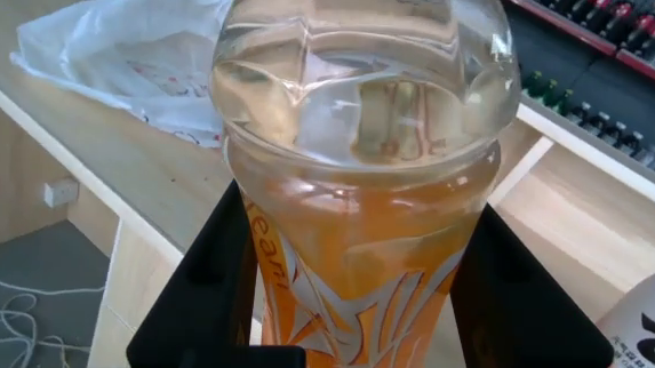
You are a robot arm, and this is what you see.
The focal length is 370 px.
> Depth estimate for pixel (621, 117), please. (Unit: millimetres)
I'd say 1738 mm.
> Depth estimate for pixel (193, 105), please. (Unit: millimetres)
I'd say 409 mm.
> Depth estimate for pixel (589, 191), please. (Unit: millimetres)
I'd say 600 mm.
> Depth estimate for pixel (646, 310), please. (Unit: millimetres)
I'd say 265 mm.
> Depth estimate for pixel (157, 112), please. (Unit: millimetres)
I'd say 386 mm.
